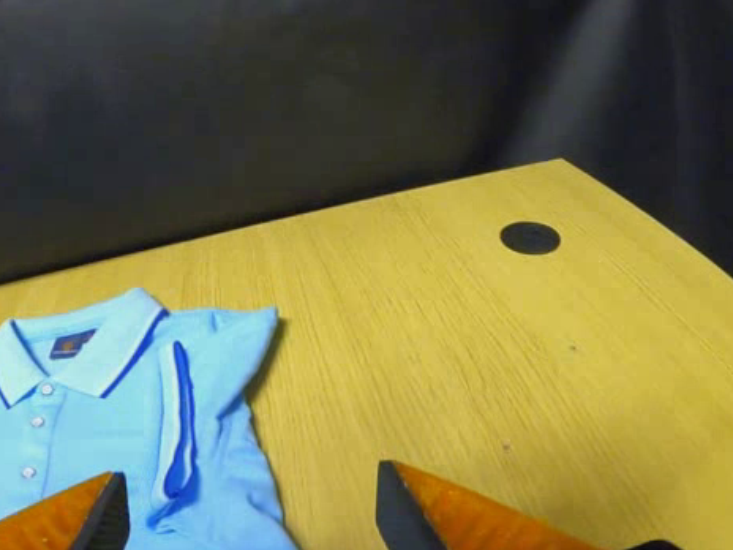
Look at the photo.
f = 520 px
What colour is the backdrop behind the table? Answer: Black or very dark grey
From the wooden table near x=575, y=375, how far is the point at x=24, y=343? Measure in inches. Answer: around 17.3 inches
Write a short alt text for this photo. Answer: A light blue polo shirt lies on a wooden table in front of a gripper.
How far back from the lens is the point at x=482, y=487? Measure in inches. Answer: around 9.9 inches
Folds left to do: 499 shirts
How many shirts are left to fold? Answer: There are 499 shirts left to fold.
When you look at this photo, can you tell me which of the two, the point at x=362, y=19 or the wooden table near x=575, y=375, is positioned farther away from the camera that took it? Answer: the point at x=362, y=19
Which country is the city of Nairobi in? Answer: Nairobi is in Kenya.
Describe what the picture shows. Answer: A wrist or gripper camera looks over a wooden table with a light blue collared shirt on the left, a dark round spot near the far right corner, and a dark covering behind.
